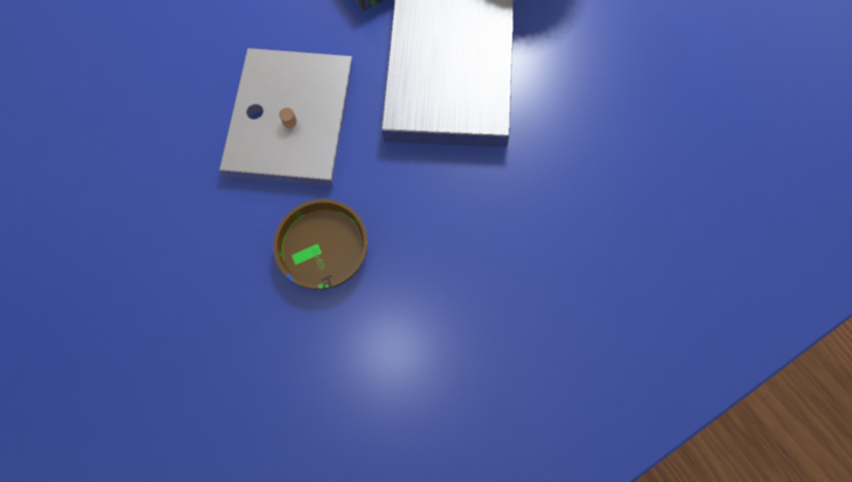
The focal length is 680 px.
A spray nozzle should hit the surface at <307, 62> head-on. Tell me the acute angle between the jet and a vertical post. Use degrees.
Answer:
0
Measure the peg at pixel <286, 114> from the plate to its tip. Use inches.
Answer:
0.4
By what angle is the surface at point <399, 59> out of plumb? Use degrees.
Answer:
90
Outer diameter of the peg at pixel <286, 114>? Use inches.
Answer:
0.4
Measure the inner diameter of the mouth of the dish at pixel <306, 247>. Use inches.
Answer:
2.1
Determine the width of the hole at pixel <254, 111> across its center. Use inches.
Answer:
0.5
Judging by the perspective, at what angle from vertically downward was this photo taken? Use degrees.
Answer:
19
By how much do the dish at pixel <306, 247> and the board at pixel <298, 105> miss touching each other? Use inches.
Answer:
0.6
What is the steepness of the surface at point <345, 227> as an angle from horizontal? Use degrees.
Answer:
0
